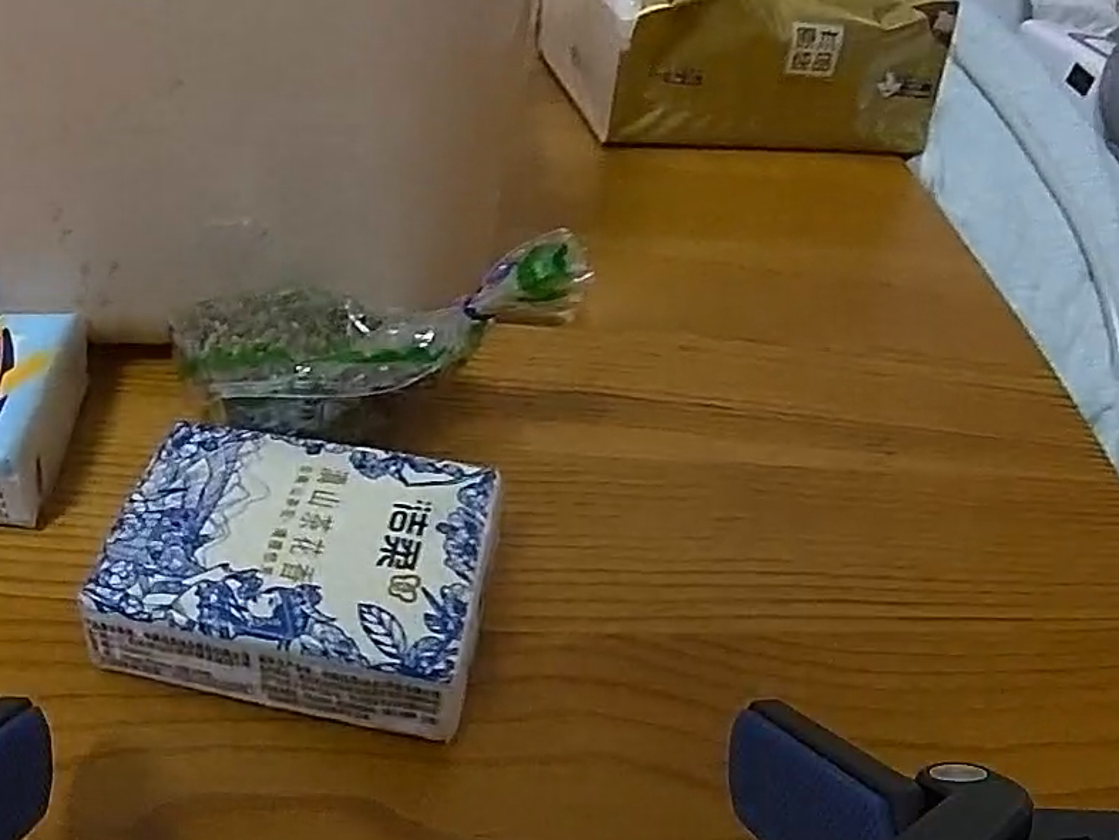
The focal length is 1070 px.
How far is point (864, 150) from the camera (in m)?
0.35
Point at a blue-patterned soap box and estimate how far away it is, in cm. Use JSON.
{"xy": [315, 577], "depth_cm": 16.9}
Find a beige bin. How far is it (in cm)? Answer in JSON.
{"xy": [117, 50], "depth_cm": 18.1}
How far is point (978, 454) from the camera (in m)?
0.23
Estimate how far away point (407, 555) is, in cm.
17.3
